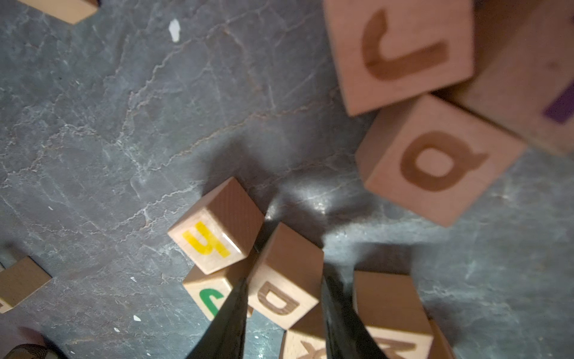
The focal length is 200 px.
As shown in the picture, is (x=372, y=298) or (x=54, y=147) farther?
(x=54, y=147)

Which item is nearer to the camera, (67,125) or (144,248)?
(67,125)

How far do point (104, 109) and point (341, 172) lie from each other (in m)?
0.13

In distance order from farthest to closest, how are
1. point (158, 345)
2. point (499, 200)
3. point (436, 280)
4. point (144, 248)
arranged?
1. point (158, 345)
2. point (144, 248)
3. point (436, 280)
4. point (499, 200)

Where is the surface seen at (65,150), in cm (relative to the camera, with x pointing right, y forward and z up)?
(-13.8, 12.7, 1.5)

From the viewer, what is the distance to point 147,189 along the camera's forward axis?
126 millimetres

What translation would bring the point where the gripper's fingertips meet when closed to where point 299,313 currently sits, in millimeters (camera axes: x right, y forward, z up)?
(7, -1, -9)

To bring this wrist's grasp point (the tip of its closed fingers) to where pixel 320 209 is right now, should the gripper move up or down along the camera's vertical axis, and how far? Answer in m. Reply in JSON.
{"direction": "up", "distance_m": 0.034}

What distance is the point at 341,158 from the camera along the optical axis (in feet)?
0.30

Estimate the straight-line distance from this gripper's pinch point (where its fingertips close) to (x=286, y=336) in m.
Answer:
0.03

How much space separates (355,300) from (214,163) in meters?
0.10

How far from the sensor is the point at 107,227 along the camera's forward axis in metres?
0.15

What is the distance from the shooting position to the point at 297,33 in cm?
7.7

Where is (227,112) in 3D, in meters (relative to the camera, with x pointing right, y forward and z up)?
(-0.026, 0.095, 0.028)

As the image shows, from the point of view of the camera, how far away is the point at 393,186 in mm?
63

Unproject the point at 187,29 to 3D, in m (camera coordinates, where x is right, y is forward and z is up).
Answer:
(-0.040, 0.085, 0.057)

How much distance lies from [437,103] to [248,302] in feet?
0.34

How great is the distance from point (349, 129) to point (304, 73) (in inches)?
1.13

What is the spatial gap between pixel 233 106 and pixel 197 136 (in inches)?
1.02

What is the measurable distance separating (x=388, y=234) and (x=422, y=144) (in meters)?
0.06

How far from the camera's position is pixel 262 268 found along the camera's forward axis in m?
0.09

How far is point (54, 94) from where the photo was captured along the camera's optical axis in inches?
4.41

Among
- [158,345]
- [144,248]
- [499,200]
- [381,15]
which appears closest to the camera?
[381,15]

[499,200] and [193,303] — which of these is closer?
[499,200]

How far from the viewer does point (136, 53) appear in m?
0.09

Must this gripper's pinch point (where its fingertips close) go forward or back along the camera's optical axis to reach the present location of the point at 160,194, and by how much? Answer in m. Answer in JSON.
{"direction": "forward", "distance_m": 0.030}

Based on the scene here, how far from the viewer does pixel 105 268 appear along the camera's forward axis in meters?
0.17
